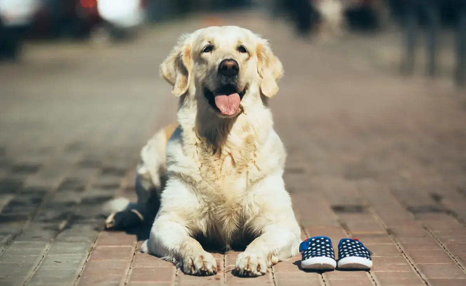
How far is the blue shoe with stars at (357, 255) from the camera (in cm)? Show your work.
Edges: (338, 253), (372, 254)
Physical size ≈ 20.3 cm
Size in pixels = √((372 - 338)² + (254 - 253)²) = 34 px
Focal length ≈ 650 px
Depth = focal length · physical size / size in pixels = 650 · 20.3 / 34 = 388.1 cm
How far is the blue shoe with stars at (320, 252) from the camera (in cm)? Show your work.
Edges: (299, 251), (334, 251)
Physical size ≈ 20.7 cm
Size in pixels = 334 - 299 = 35 px
Depth = focal length · physical size / size in pixels = 650 · 20.7 / 35 = 384.4 cm
